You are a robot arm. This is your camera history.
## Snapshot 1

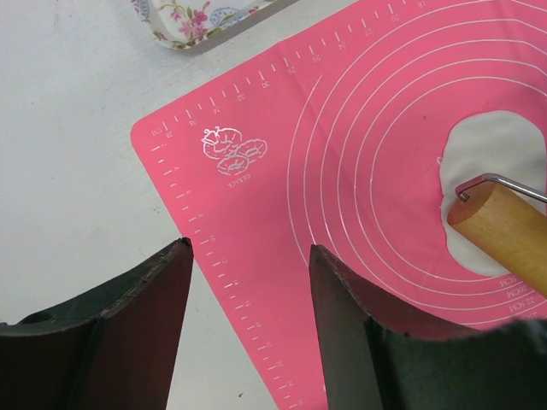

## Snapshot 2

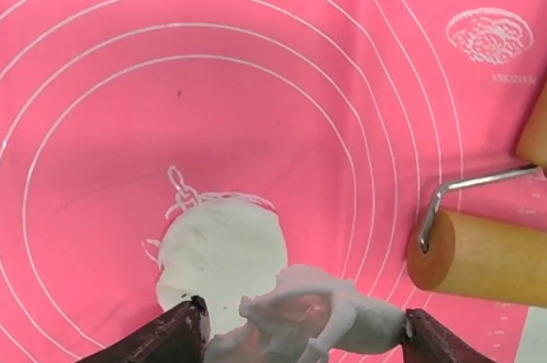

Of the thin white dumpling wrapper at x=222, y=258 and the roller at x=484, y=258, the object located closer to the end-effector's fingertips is the thin white dumpling wrapper.
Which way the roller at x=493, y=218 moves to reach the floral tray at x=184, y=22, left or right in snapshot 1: left.
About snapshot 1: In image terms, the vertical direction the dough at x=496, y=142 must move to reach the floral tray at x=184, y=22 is up.
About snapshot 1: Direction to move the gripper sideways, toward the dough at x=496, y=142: right.
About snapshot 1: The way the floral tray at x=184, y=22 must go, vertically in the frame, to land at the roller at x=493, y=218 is down.
